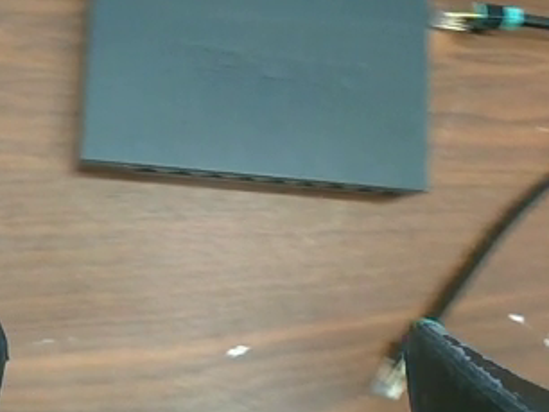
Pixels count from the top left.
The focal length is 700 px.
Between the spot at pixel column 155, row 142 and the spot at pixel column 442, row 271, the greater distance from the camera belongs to the spot at pixel column 442, row 271.
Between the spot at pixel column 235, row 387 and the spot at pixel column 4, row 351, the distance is 17.6 centimeters.
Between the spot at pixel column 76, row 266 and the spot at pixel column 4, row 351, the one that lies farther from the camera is the spot at pixel column 76, row 266.
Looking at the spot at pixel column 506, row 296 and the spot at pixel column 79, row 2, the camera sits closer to the spot at pixel column 79, row 2.
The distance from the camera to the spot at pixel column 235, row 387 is 31.2 centimeters.
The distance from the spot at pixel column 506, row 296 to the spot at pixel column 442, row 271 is 4.0 centimeters.
